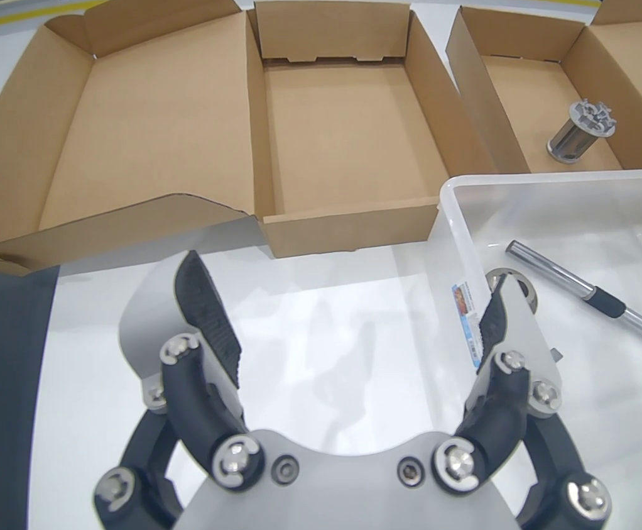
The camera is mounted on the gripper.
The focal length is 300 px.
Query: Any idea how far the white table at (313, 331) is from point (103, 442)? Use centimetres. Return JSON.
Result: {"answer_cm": 18.1}
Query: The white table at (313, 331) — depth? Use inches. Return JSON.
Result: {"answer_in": 10.3}
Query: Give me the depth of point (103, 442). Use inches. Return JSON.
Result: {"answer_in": 8.8}
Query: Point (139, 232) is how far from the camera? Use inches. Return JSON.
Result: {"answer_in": 8.4}
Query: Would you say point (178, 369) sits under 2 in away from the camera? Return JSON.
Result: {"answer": false}
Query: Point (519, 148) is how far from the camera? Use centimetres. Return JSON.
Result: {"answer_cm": 28.3}
